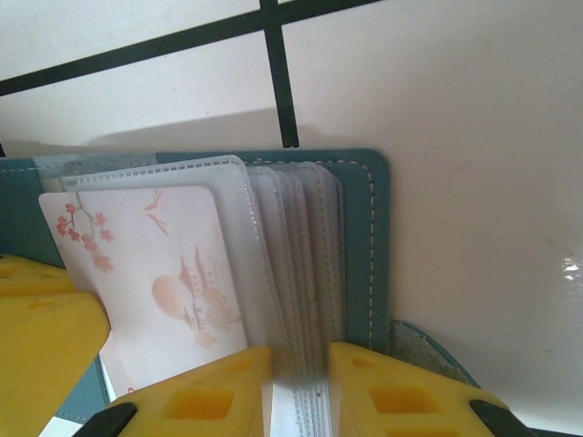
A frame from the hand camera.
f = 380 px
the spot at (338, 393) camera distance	7.5 cm
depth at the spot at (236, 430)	5.5 cm
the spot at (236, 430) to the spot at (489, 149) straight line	6.6 cm
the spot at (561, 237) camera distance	7.2 cm
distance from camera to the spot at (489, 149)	7.1 cm
